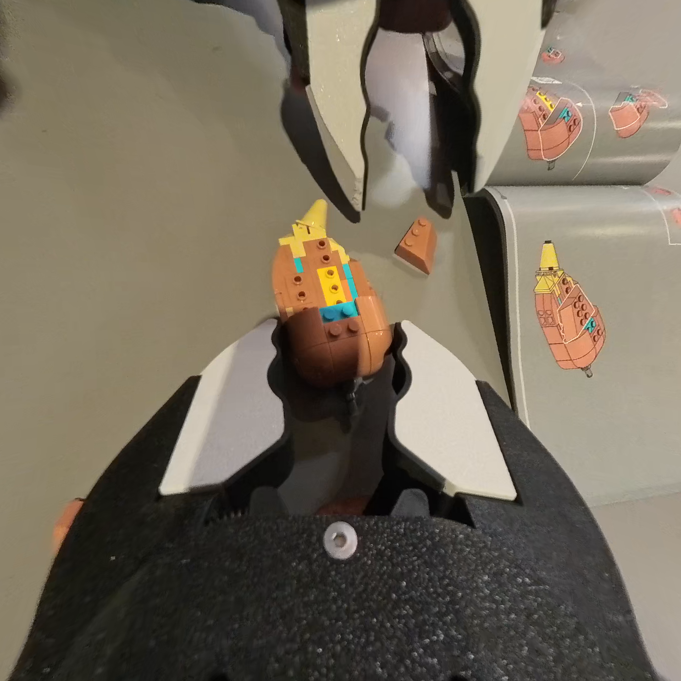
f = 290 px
The depth at the spot at pixel column 645, row 133 is 6.7 inches.
The depth at the spot at pixel column 625, row 284 is 6.2 inches.
The depth at the spot at pixel column 259, row 312 is 5.9 inches.
